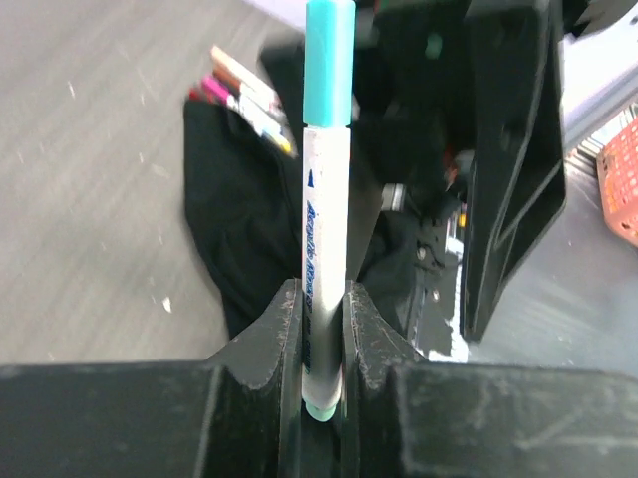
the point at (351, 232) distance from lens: 21.5cm
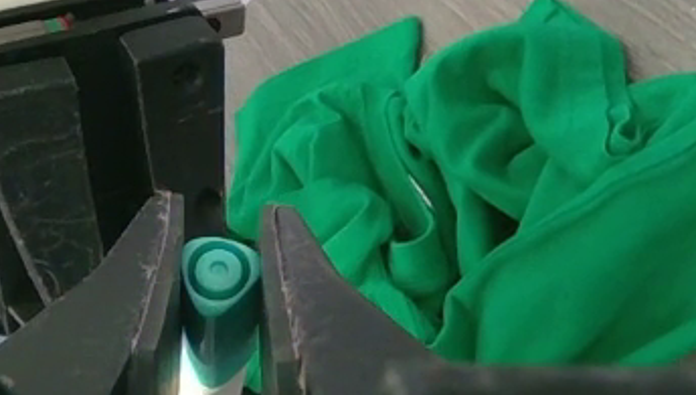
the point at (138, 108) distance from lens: 19.3cm
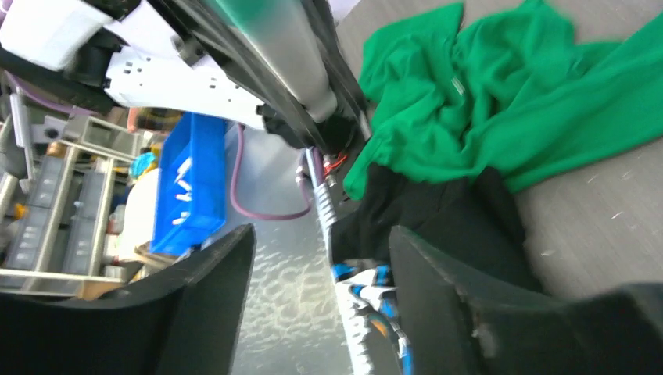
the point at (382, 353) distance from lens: 37.7cm
